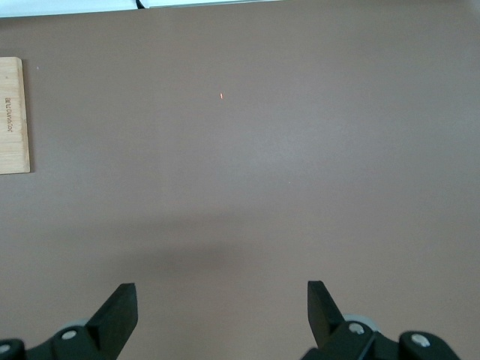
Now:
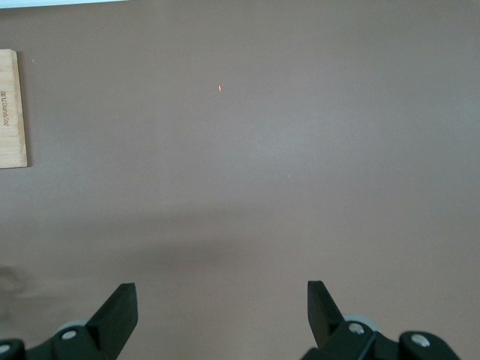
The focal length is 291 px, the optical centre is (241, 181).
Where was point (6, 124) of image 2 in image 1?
[10, 130]
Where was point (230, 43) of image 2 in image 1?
[232, 52]
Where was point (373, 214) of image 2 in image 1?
[373, 220]
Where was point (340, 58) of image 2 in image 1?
[340, 67]
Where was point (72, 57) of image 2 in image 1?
[76, 64]
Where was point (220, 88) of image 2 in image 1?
[221, 95]
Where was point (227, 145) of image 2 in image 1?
[228, 151]
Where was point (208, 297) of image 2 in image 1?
[208, 303]
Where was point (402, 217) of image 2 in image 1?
[402, 223]
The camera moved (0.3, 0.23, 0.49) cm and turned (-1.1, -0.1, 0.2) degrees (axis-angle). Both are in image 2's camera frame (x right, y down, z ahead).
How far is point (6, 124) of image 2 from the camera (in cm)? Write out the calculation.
Match in image 1: (10, 130)
Lens distortion: small
Corrected for the turn = (10, 130) rotated by (1.1, 0.1, -0.2) degrees = (10, 125)
Parallax in x = 10 - 6 = 4 px, too small to triangulate
Depth ≈ 58.8 cm
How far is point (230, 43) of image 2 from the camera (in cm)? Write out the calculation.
Match in image 1: (232, 52)
Lens distortion: small
Corrected for the turn = (232, 52) rotated by (1.1, 0.1, -0.2) degrees = (232, 45)
Parallax in x = 232 - 230 = 2 px, too small to triangulate
Depth ≈ 59.9 cm
